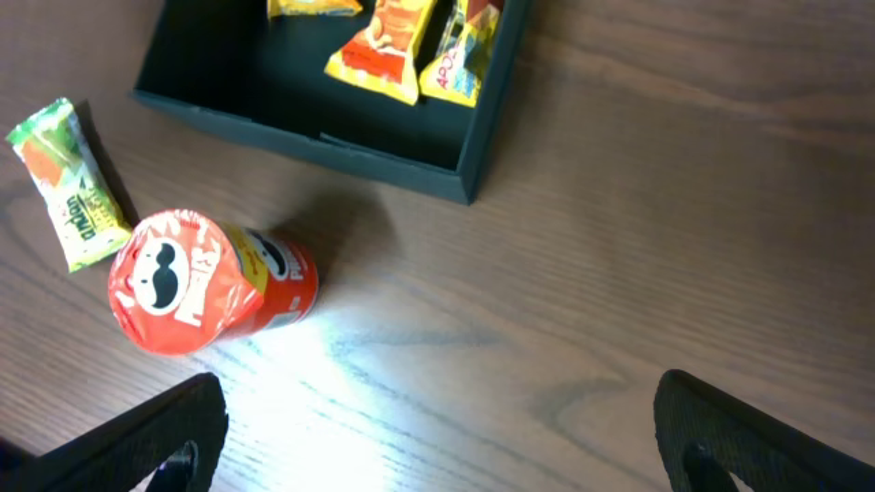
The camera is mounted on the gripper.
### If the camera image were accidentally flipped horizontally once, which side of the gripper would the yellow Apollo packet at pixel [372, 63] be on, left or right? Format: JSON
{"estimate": "right"}

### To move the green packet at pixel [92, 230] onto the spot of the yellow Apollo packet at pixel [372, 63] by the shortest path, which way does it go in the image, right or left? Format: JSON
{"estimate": "right"}

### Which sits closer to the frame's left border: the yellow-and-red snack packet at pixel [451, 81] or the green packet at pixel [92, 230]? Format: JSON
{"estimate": "the green packet"}

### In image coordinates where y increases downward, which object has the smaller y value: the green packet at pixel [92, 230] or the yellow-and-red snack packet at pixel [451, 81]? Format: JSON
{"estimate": "the yellow-and-red snack packet"}

